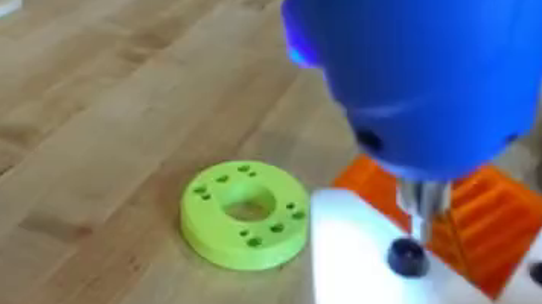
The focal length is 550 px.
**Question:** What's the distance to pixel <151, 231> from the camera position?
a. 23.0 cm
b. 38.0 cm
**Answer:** b. 38.0 cm

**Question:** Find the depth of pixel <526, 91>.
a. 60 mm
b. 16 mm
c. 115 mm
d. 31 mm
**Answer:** c. 115 mm

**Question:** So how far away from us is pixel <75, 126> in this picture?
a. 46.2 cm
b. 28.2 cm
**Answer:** a. 46.2 cm

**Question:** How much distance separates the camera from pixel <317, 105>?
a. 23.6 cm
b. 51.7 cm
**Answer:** b. 51.7 cm

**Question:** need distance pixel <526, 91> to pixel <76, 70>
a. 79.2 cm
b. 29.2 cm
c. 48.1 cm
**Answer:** c. 48.1 cm

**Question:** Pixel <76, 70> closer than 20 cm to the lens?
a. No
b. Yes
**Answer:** a. No

